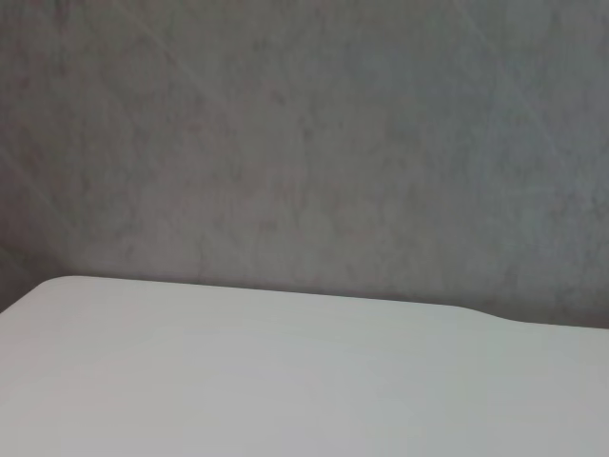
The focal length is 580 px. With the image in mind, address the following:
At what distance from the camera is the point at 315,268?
560 millimetres

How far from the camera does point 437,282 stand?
557mm

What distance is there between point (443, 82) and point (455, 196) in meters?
0.102

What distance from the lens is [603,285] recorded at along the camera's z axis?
0.543 metres

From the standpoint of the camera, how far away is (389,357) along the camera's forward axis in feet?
1.467

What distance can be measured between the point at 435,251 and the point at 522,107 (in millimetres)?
148

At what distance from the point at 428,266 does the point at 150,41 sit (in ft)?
1.053

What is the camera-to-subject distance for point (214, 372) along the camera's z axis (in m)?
0.418

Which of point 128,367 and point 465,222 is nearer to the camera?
point 128,367

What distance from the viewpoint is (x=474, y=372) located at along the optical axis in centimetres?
43.2

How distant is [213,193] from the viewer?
53.9 centimetres

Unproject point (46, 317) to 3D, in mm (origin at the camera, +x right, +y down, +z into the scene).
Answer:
(-206, 71, 478)

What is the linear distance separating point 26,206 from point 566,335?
50.3 cm

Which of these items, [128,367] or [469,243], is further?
[469,243]

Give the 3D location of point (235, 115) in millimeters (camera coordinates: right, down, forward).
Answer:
(-55, -102, 513)

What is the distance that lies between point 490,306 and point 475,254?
0.057m

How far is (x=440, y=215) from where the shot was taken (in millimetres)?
533

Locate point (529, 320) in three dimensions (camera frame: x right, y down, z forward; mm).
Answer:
(224, 87, 567)

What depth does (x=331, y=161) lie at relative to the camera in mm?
522

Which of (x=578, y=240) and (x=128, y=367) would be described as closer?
(x=128, y=367)

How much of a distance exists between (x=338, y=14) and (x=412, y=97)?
93 mm
